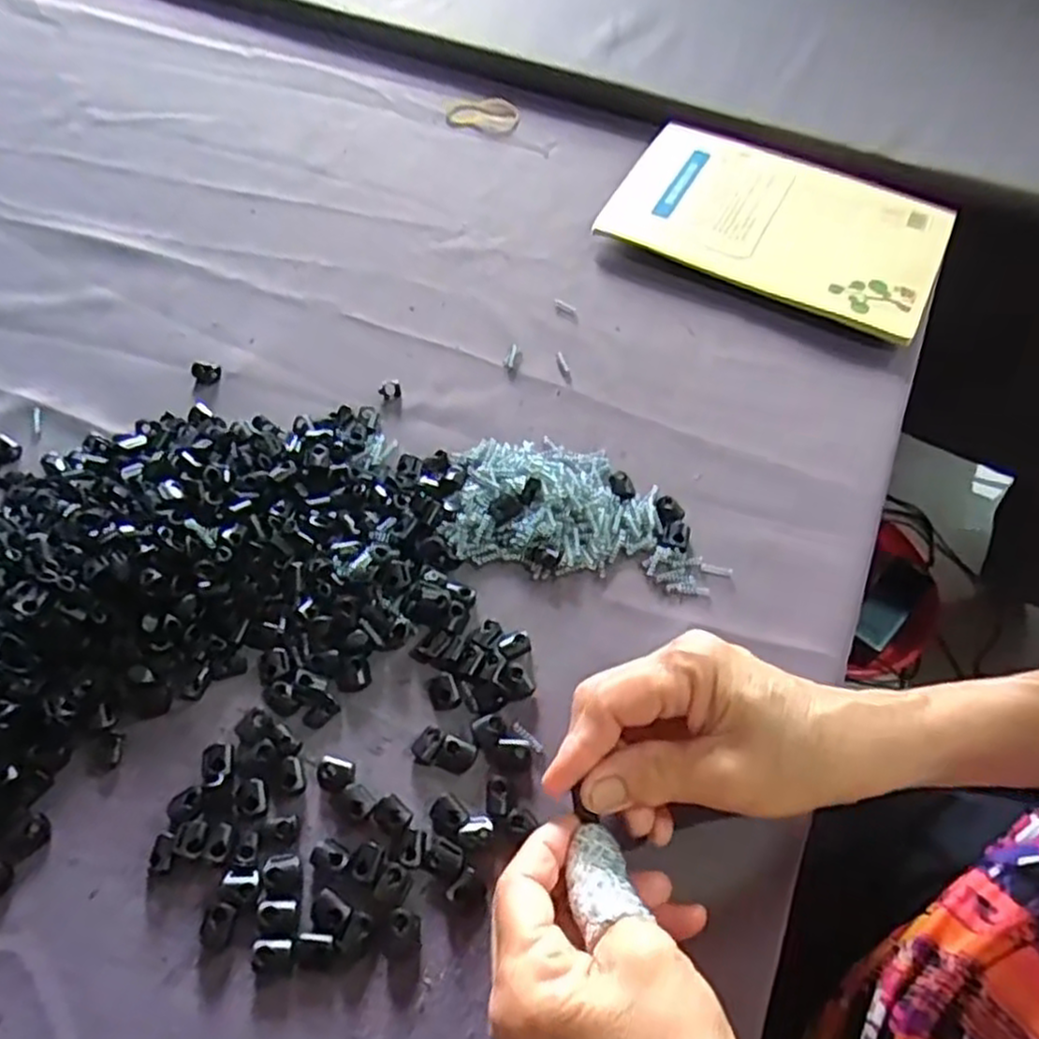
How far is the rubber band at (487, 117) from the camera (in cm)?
58.4
